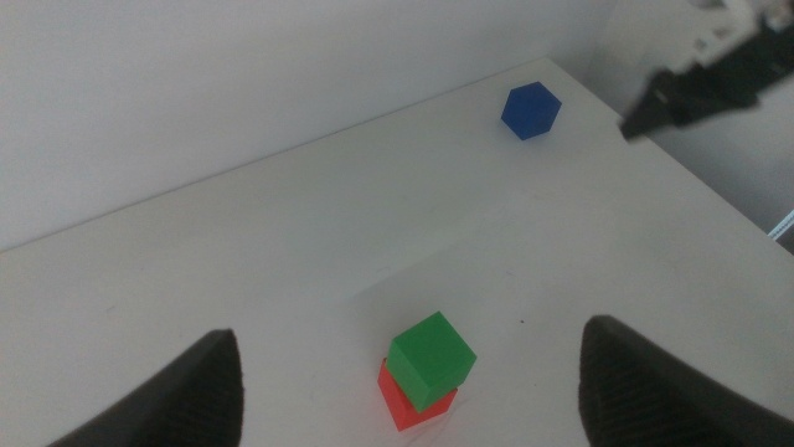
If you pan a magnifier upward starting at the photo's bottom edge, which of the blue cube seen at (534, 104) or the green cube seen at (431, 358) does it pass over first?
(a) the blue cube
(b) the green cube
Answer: (b) the green cube
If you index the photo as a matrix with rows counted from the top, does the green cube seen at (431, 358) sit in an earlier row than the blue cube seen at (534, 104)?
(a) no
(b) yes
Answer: (a) no
